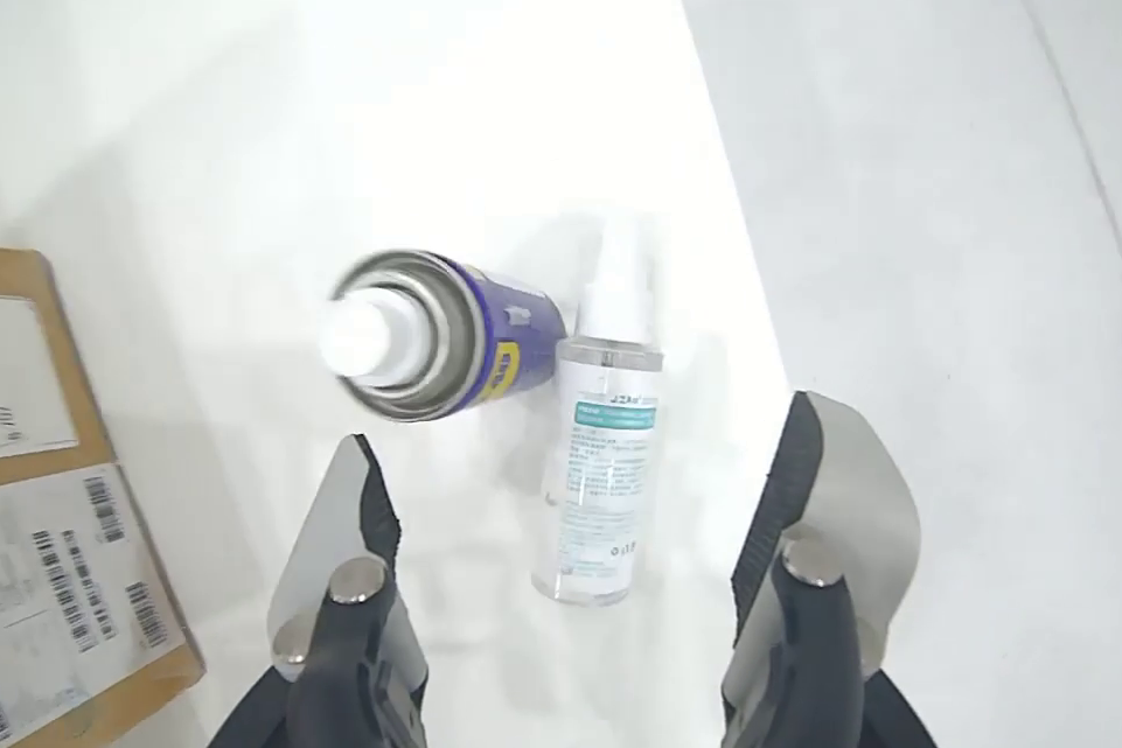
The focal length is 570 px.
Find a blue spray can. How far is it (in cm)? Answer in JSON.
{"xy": [425, 336], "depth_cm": 13.0}
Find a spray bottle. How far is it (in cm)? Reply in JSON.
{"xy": [607, 375], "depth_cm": 19.7}
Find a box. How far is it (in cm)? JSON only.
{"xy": [26, 631], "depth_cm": 22.2}
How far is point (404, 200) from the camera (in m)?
0.233
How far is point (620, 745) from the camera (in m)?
0.247
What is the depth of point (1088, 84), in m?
0.643
